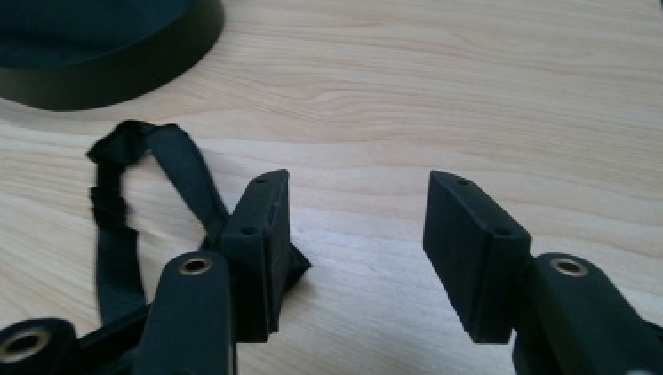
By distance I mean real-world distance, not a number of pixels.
<question>Now find how far the point at (607, 79) is from the point at (358, 199).</question>
<answer>approximately 6.0 inches</answer>
<question>For this image, determine the depth of the point at (566, 187).</question>
<answer>approximately 6.6 inches</answer>
<question>Next: the point at (416, 4) or the point at (607, 79), which is closer to the camera?</question>
<answer>the point at (607, 79)</answer>
<question>depth from camera for the point at (358, 199)</question>
<answer>approximately 6.7 inches</answer>
<question>Distance of the point at (130, 105) from the lens?</question>
<answer>approximately 8.6 inches</answer>
